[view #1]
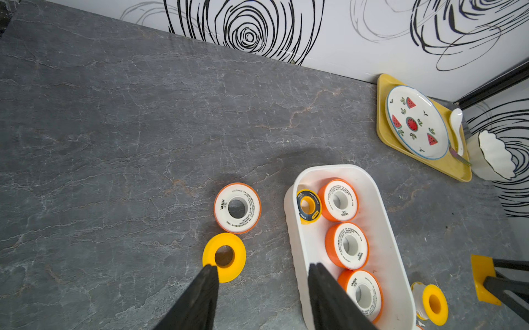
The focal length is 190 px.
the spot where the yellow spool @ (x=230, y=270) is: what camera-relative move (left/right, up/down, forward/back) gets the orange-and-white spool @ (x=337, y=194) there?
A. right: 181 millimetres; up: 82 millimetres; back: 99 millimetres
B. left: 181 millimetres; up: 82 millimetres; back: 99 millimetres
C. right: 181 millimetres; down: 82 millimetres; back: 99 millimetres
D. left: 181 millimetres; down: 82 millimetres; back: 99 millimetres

D

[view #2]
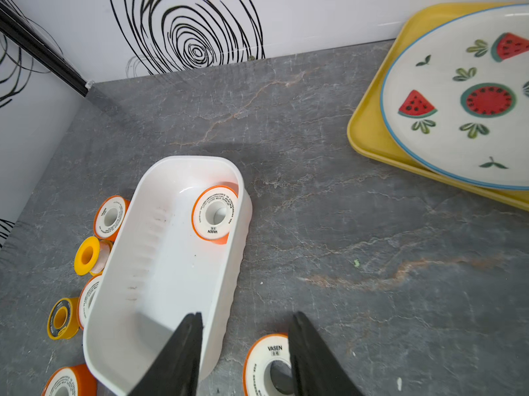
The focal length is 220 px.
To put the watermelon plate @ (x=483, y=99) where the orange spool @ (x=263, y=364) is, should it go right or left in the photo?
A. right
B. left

B

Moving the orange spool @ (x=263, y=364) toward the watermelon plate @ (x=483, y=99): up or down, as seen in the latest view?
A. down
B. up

B

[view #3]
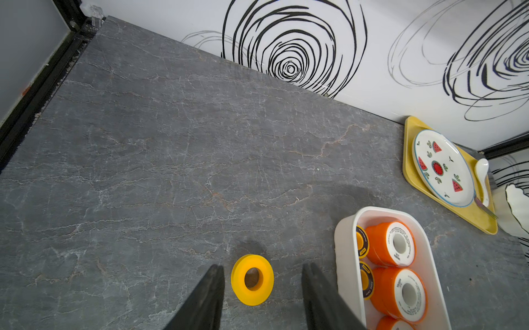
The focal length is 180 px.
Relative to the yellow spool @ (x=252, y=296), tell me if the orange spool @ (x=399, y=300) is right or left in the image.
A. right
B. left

A

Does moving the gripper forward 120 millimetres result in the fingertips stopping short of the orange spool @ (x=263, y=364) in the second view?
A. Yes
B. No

B

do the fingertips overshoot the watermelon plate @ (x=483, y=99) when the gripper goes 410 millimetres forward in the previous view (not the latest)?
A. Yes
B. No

A

